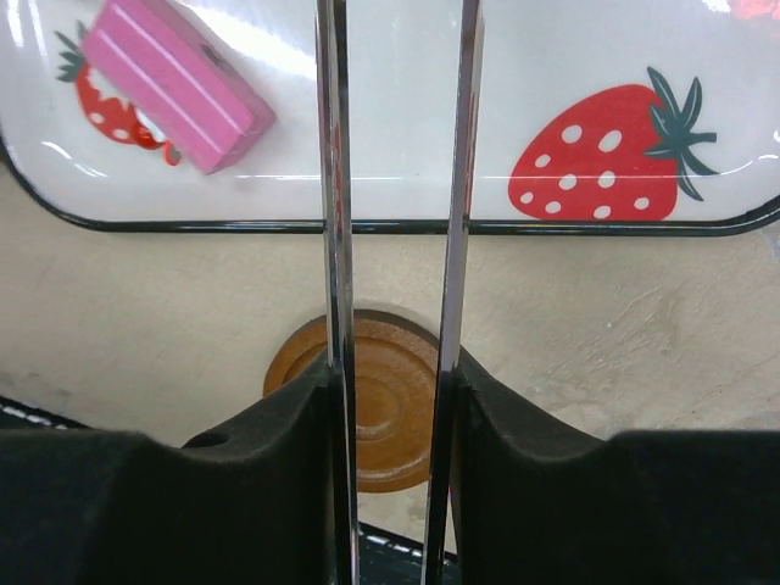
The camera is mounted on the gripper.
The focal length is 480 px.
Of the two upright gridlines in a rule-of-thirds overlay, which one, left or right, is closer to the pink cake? Left
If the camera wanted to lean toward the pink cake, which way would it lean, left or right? Left
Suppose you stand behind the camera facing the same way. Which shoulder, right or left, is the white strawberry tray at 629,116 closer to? Right
